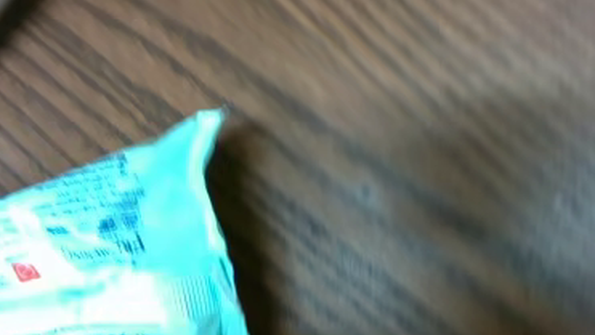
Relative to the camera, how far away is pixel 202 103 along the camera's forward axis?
0.472 feet

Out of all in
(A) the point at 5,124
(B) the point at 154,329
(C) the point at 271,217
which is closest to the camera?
(B) the point at 154,329

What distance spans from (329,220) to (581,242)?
0.059 metres

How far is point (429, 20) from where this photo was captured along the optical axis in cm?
12.8

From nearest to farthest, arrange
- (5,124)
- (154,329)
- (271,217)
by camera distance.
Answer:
(154,329) → (271,217) → (5,124)

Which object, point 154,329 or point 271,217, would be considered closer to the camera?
point 154,329

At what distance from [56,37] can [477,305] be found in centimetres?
13.9

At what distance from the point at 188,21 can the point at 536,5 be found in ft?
0.295

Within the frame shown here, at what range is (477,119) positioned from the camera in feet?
0.400

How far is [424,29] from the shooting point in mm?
128

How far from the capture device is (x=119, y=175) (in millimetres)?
118

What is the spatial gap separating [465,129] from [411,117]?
0.013 metres

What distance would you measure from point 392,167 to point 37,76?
0.109 metres

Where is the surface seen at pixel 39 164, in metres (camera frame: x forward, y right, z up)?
(0.157, -0.075, 0.001)

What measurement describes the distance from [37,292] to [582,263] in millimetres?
125

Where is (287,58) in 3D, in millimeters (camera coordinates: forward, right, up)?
(138, -2, 28)

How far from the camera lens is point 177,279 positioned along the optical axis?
0.372 feet

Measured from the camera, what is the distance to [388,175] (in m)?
0.127

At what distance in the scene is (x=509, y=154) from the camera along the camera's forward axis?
0.119 metres

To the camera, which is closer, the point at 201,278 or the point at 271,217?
the point at 201,278

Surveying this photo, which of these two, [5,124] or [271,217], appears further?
[5,124]

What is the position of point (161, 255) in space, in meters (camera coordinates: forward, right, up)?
(0.115, -0.030, -0.019)

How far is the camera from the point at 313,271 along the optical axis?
130 mm
